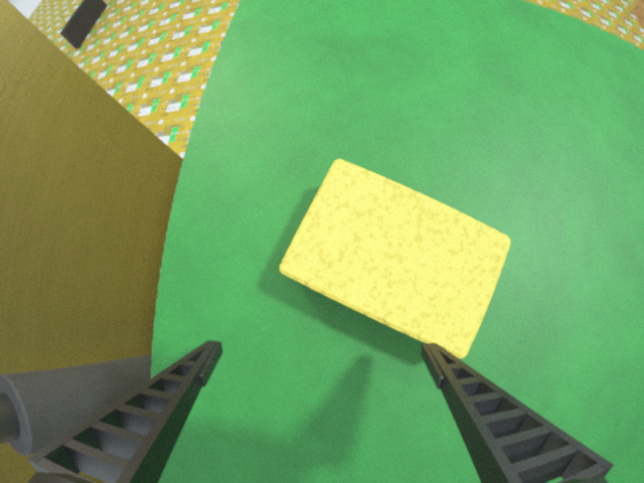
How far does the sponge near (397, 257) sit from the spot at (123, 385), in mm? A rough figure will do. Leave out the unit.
396

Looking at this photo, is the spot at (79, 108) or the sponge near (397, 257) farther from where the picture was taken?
spot at (79, 108)

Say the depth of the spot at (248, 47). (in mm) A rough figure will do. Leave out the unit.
229

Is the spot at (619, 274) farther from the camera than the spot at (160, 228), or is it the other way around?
spot at (160, 228)

